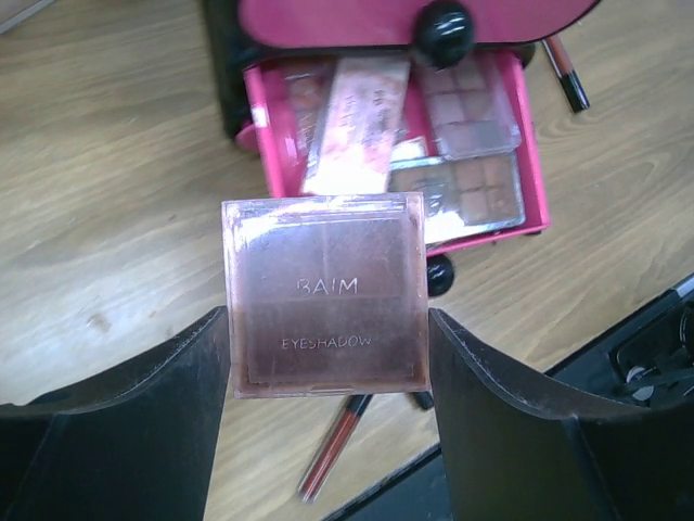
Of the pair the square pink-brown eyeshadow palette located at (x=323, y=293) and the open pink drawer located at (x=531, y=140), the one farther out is the open pink drawer.
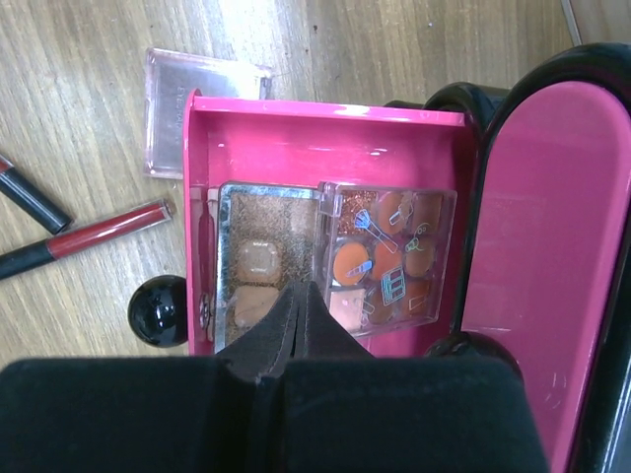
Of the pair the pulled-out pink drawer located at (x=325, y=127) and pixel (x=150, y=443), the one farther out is the pulled-out pink drawer located at (x=325, y=127).
